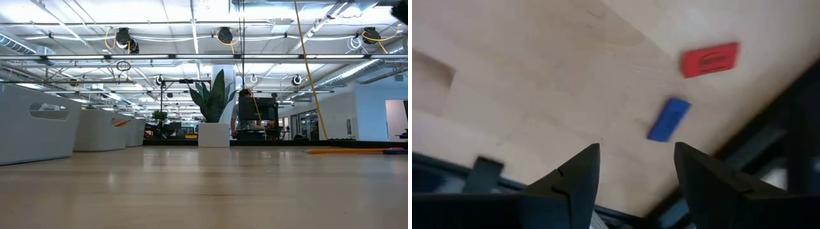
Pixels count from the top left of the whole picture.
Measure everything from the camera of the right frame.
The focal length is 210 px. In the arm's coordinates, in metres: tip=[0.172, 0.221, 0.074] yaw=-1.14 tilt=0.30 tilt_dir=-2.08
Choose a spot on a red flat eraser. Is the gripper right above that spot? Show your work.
Red flat eraser: pixel (710, 58)
Spot straight below the gripper: (612, 85)
Error right in the image ~ 0.083 m
Error up in the image ~ 0.019 m
Image right, in the arm's axes = (cos(yaw), sin(yaw)) = (cos(-1.14), sin(-1.14)) = (0.418, -0.909)
Image up, in the arm's axes = (-sin(yaw), cos(yaw)) = (0.909, 0.418)
Move = error right * image right + error up * image up = 0.083 * (0.418, -0.909) + 0.019 * (0.909, 0.418) = (0.052, -0.068) m
New position = tip + move = (0.172, 0.221) + (0.052, -0.068) = (0.224, 0.153) m
Distance to move = sqrt(0.052**2 + (-0.068)**2) = 0.086 m
Lined up (within 0.02 m)? 0.086 >= 0.02, so no
